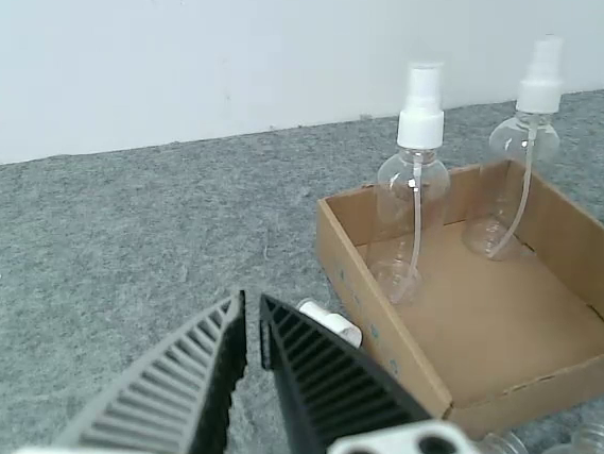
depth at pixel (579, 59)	64 cm.
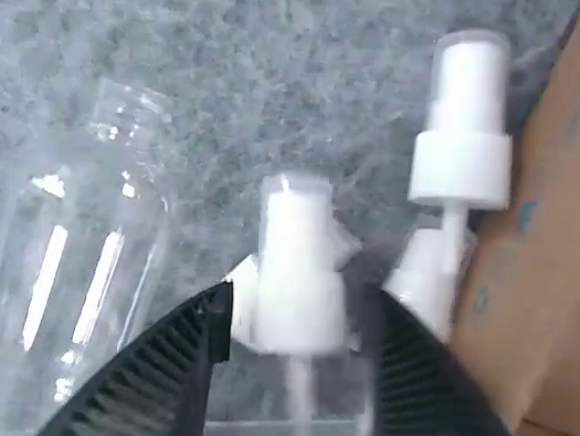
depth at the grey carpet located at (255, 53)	14 cm.
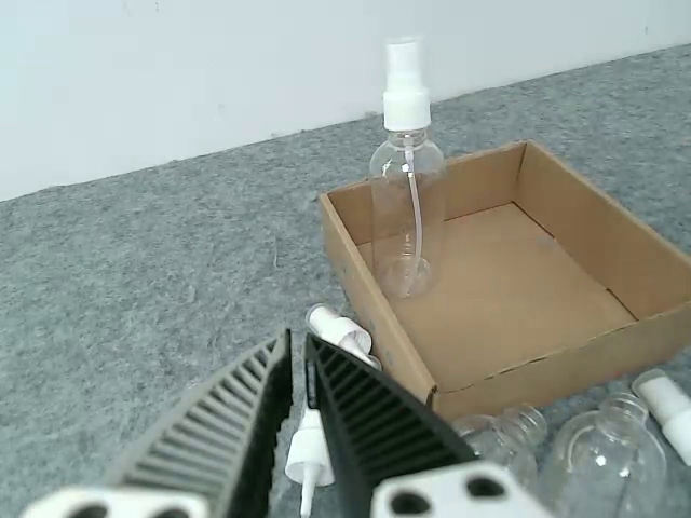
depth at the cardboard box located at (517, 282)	37 cm.
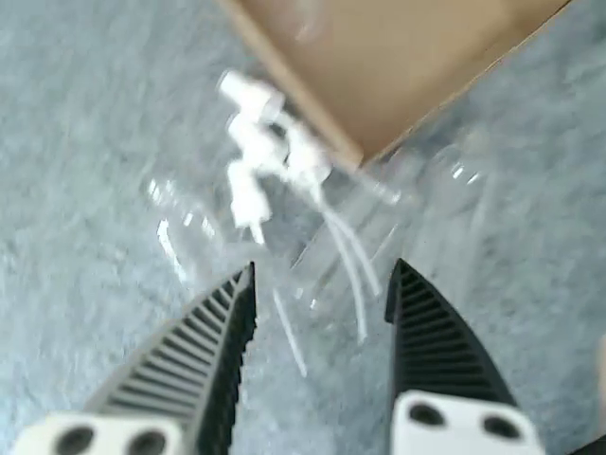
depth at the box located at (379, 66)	28 cm.
